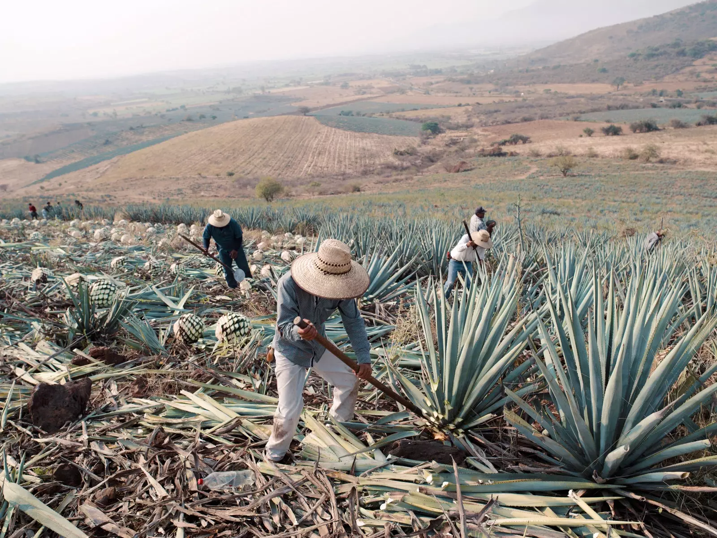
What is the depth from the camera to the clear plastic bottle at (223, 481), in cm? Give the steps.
Edges: (198, 482), (255, 477)
Actual span parallel to the image plane ≈ 30.8 cm
Apparent span = √((255 - 198)² + (482 - 477)²) = 57 px
Focal length ≈ 450 px
Depth = focal length · actual span / apparent span = 450 · 30.8 / 57 = 243.2 cm
